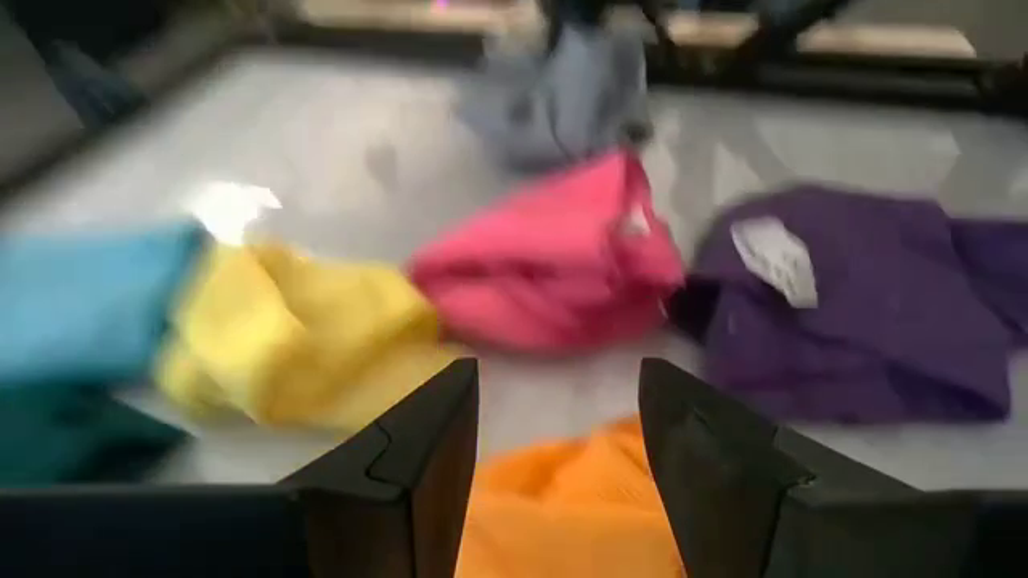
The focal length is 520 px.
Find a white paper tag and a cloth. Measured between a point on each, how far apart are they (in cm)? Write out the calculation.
White paper tag: at (773, 249), depth ≈ 25.8 cm
Cloth: at (548, 278), depth ≈ 25.5 cm
Gap in the image plane ≈ 11.3 cm
Depth gap = 25.8 − 25.5 = 0.3 cm
Total distance = √(gap in the image plane² + depth gap²) = √(11.3² + 0.3²) = 11.3 cm
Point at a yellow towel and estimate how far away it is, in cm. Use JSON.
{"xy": [301, 345], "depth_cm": 21.4}
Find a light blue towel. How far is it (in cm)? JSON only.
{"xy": [90, 283], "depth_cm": 27.4}
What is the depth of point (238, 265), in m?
0.25
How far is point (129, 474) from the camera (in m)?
0.23
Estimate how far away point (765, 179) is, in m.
0.36
